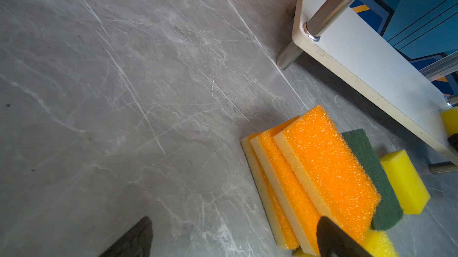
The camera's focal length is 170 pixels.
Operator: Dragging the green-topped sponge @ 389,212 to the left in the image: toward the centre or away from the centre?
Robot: toward the centre
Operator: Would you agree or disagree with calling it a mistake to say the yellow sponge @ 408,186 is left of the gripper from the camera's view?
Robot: agree
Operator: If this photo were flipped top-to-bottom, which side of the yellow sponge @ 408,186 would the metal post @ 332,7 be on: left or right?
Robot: left
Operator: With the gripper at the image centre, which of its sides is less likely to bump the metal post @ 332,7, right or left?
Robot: left
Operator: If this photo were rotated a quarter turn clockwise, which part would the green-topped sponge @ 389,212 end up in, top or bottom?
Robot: bottom
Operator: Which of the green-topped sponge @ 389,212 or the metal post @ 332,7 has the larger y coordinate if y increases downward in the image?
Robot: the green-topped sponge
